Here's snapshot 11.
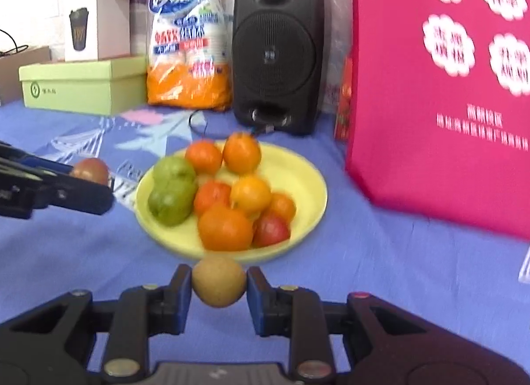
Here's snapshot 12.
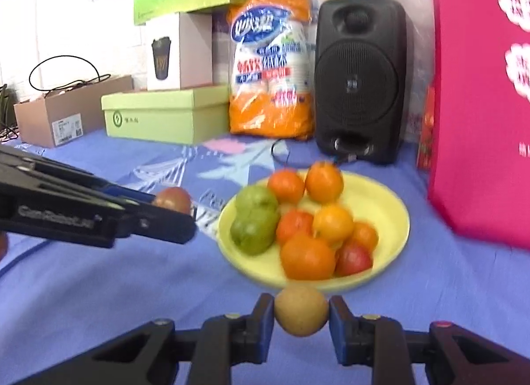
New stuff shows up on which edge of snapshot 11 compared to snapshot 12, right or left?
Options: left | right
right
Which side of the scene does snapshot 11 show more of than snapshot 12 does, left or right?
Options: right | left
right
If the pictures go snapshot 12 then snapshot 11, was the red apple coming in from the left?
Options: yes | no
no
